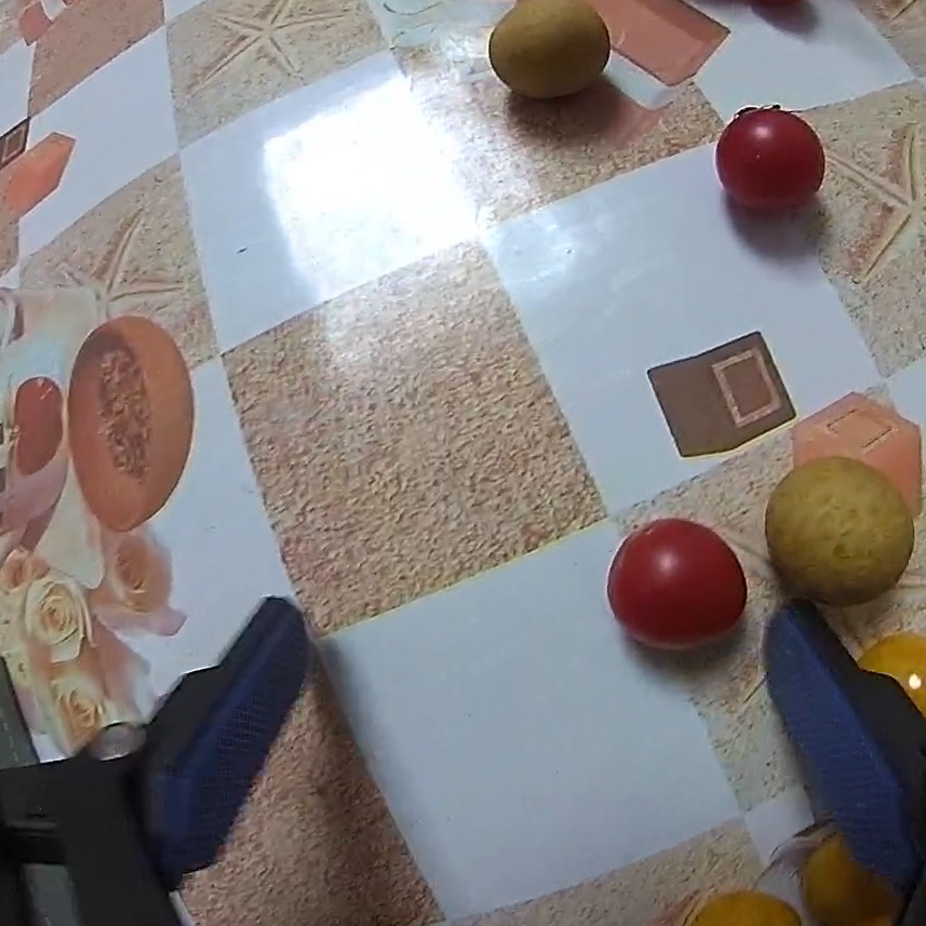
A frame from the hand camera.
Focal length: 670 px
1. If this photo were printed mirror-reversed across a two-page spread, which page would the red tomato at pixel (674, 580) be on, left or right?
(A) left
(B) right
A
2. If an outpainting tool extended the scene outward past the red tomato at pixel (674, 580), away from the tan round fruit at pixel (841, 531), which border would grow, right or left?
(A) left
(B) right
A
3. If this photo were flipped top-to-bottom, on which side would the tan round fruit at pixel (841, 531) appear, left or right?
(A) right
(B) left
A
